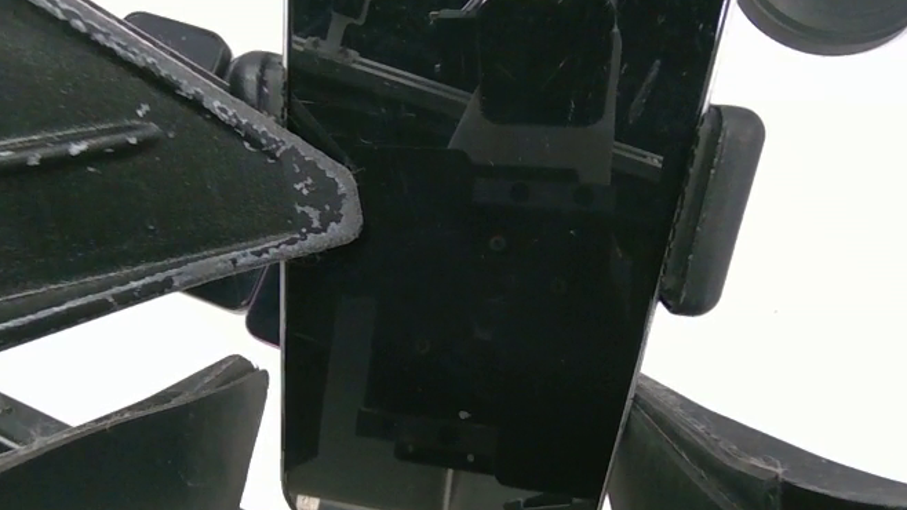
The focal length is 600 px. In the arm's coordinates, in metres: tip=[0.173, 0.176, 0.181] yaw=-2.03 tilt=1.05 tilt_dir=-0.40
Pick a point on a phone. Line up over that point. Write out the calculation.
Phone: pixel (501, 91)
Spot straight below the gripper: (423, 375)
Error right in the picture ~ 0.019 m
Error up in the picture ~ 0.042 m
Picture right, in the arm's axes = (cos(yaw), sin(yaw)) = (cos(-2.03), sin(-2.03)) = (-0.443, -0.896)
Picture up, in the arm's axes = (-sin(yaw), cos(yaw)) = (0.896, -0.443)
Move = error right * picture right + error up * picture up = 0.019 * (-0.443, -0.896) + 0.042 * (0.896, -0.443) = (0.029, -0.036) m
New position = tip + move = (0.173, 0.176) + (0.029, -0.036) = (0.202, 0.140) m
Distance to move = sqrt(0.029**2 + (-0.036)**2) = 0.046 m
Lined up already (within 0.02 m)? 0.046 >= 0.02, so no
